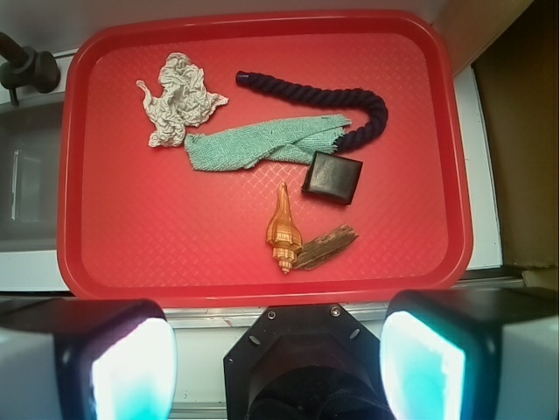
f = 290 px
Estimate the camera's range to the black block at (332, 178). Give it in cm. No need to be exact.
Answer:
27 cm.
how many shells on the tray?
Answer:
There is one shell on the tray.
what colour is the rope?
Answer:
The rope is dark navy blue.
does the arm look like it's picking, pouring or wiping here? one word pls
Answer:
Picking
